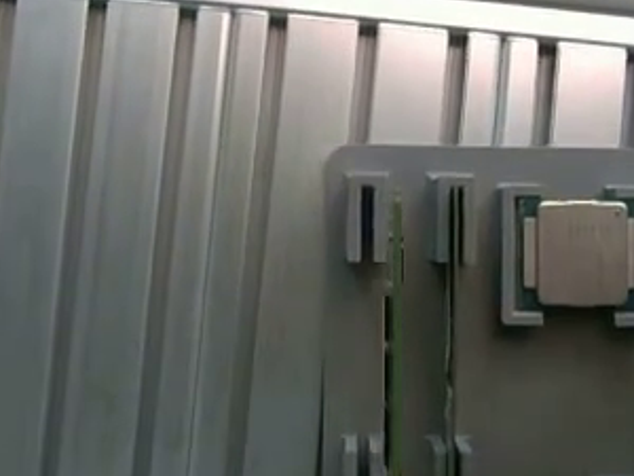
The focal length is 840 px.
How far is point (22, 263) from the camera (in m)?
0.358
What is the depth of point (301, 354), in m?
0.360
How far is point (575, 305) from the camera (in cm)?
35.5
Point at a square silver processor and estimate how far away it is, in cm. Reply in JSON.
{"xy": [582, 248], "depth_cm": 34.4}
